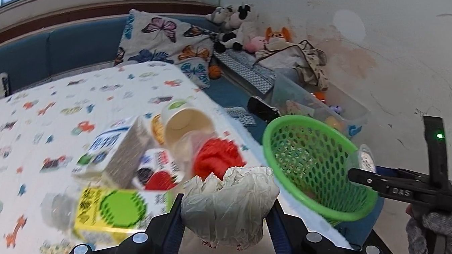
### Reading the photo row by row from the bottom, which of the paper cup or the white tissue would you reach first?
the white tissue

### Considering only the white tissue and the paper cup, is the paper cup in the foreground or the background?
the background

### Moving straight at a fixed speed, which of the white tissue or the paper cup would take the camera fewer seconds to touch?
the white tissue

